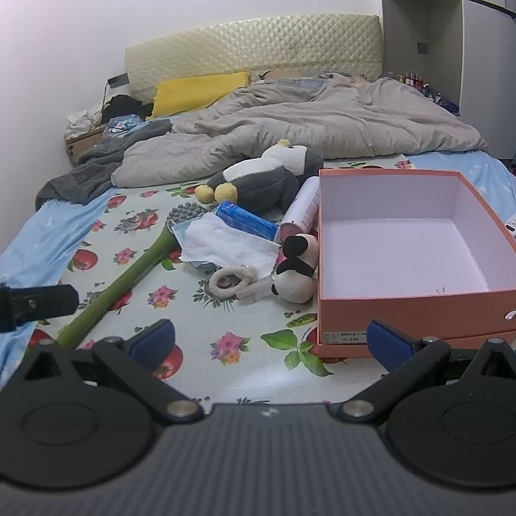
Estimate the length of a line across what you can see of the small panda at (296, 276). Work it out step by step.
Real span: about 10.4 cm
Opposite edges: (290, 301), (307, 234)
Span in pixels = sqrt((307 - 290)^2 + (301 - 234)^2) = 69 px
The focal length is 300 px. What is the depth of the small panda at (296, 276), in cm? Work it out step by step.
Distance from the camera = focal length * real span / span in pixels = 300 * 10.4 / 69 = 45.2 cm
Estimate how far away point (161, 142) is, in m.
0.99
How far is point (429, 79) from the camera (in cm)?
180.3
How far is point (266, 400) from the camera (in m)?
0.35
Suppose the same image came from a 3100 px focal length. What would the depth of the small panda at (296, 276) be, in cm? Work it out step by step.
Distance from the camera = focal length * real span / span in pixels = 3100 * 10.4 / 69 = 467.2 cm
